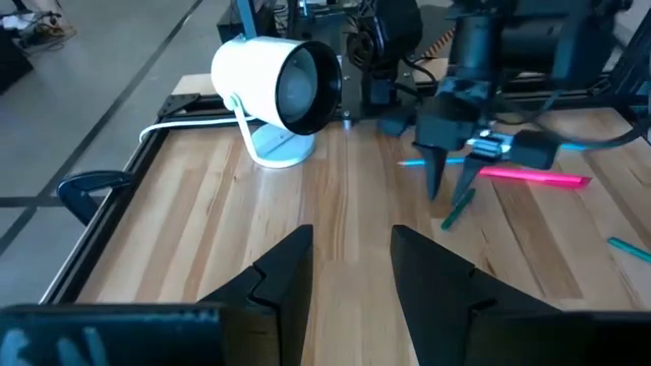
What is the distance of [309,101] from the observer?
0.431 metres

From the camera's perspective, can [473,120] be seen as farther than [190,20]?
No

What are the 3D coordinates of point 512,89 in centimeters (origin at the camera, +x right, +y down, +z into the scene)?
(30.7, -15.9, 54.3)

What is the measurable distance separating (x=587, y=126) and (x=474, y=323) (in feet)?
1.900

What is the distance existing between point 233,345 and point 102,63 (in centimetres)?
374.0

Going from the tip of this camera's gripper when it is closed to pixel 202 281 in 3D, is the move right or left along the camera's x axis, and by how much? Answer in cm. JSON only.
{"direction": "left", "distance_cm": 15.2}

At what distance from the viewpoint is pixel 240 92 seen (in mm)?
409

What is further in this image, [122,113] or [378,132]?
[122,113]

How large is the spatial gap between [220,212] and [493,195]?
0.358 meters

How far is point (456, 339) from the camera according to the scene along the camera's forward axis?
0.216ft

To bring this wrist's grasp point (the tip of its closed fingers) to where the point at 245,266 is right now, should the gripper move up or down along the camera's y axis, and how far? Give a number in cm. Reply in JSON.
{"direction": "down", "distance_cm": 7.6}

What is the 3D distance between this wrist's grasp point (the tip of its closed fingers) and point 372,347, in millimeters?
245

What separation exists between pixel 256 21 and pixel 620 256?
50.2cm

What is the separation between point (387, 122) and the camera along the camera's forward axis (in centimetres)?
39.5

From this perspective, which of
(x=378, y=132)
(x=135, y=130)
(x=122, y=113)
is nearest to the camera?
(x=378, y=132)

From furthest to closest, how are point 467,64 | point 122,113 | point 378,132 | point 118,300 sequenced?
1. point 122,113
2. point 378,132
3. point 118,300
4. point 467,64

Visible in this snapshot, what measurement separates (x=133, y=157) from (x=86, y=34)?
4.104 meters

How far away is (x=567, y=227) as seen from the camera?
379 millimetres

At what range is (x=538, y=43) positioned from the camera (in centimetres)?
26.5

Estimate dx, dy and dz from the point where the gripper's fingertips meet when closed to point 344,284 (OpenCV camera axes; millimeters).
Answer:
(8, 88, 248)

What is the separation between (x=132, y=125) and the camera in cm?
218.9

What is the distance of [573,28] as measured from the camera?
24.4 cm

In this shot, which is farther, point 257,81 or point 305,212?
point 305,212

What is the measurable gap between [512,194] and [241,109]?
1.198 ft

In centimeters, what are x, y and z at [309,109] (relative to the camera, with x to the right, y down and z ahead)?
(-2.4, -10.1, 43.6)

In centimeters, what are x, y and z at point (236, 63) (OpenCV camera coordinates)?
(-11.3, -15.1, 40.7)

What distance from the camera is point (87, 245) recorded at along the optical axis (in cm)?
40.4
